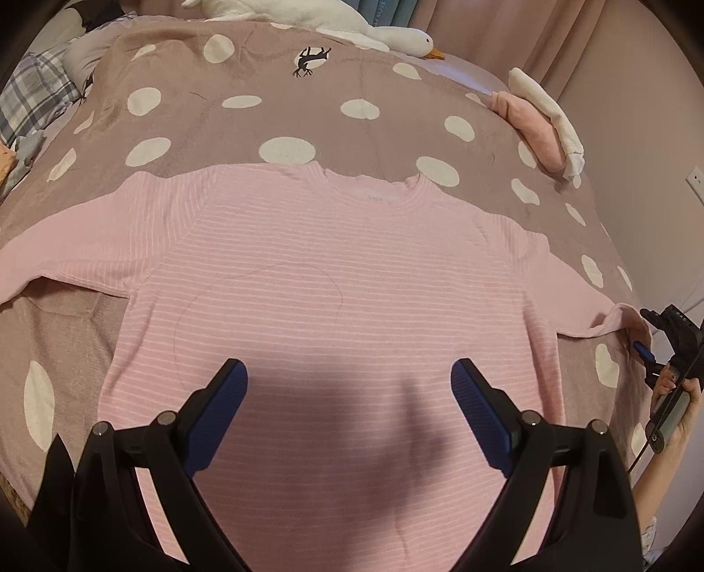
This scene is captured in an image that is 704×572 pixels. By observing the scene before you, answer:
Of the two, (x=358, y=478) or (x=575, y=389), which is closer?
(x=358, y=478)

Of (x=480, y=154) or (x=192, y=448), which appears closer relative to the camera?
(x=192, y=448)

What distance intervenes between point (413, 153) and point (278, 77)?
0.307 metres

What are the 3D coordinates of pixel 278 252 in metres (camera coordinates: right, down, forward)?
(-0.057, -0.027, 0.201)

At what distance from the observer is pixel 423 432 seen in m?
0.153

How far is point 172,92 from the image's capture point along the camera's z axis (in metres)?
0.306

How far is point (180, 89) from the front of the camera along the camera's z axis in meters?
0.313

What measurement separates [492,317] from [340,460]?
0.573ft

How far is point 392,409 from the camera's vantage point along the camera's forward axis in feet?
0.519

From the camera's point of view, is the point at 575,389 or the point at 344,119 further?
the point at 344,119

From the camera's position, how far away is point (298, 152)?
0.292m

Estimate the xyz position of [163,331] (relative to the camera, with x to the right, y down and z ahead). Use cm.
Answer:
(-12.6, 2.9, 14.5)

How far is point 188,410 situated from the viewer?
0.070 metres

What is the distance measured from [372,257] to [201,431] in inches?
7.12

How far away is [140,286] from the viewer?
0.156 metres

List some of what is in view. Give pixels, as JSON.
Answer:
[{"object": "white plush goose", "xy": [396, 37]}]

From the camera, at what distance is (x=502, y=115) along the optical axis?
0.451 meters

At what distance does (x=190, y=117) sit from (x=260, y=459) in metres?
0.442
